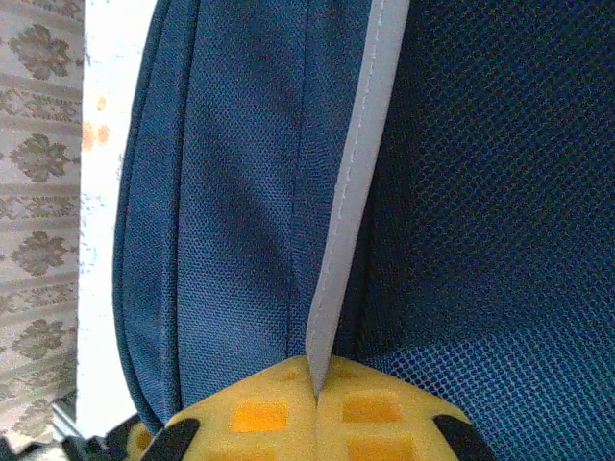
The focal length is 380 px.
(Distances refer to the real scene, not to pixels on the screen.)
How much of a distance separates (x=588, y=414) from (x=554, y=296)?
29mm

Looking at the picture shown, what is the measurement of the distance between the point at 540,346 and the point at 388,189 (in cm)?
5.2

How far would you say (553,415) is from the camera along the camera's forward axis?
0.293ft

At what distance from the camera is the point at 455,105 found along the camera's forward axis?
84 mm

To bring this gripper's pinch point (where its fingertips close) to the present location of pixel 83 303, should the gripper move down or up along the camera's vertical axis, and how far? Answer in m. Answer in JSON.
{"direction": "down", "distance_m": 0.071}

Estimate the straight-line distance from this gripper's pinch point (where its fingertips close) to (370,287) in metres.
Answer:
0.025

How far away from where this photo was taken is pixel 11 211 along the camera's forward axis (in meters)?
0.513

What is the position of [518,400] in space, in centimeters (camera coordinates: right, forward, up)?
(5.1, 9.1, -4.2)

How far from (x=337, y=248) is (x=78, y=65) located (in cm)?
62.7

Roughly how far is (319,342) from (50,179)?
0.612 m

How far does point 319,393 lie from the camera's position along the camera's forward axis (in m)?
0.071

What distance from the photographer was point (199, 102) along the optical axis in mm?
122

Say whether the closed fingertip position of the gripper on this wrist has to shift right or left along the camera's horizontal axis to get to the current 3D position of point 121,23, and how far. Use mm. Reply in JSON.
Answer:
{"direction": "left", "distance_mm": 219}

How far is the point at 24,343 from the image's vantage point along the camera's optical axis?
1.856ft

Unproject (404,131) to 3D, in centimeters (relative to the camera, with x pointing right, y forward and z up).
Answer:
(2.2, 8.8, 2.3)

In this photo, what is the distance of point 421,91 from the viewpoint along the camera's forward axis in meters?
0.085

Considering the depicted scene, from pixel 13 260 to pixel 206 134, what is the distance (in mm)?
570

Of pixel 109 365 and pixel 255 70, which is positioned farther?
pixel 109 365

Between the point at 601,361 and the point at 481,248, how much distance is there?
3.7cm

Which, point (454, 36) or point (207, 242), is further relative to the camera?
point (207, 242)

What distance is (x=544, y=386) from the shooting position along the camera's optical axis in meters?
0.089

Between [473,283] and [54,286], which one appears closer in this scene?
[473,283]

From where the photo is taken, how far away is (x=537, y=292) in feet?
0.286

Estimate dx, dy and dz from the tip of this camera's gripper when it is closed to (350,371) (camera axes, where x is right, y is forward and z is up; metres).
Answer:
(0.007, -0.014, 0.006)

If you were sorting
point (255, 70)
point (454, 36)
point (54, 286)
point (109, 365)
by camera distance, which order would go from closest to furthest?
1. point (454, 36)
2. point (255, 70)
3. point (109, 365)
4. point (54, 286)

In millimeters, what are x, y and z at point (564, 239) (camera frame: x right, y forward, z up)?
(57, 84, -2)

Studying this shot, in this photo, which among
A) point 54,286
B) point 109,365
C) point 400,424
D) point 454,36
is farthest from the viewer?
point 54,286
